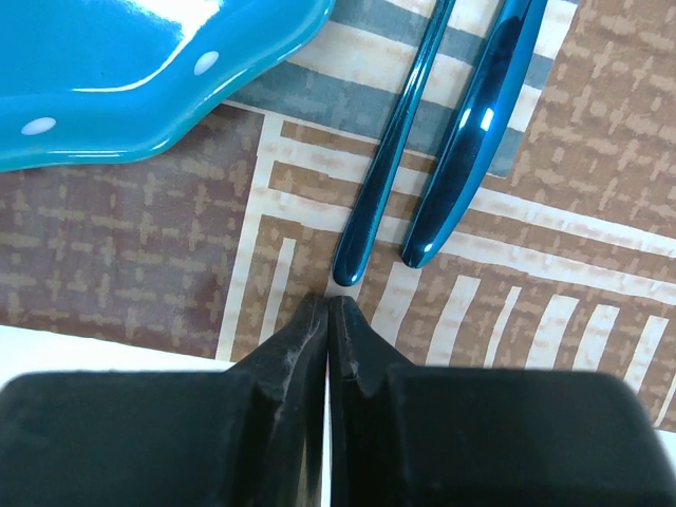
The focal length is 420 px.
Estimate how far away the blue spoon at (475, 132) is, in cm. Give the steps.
Actual size ~ 1.5 cm
Edge pixels: (456, 124), (498, 142)
Size in pixels = sqrt((498 - 456)**2 + (142 - 124)**2) = 46 px
Depth = focal length * actual size / size in pixels = 420 * 1.5 / 46 = 13.7 cm
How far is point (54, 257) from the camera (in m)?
0.131
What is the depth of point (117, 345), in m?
0.145
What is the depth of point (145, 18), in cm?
10.4
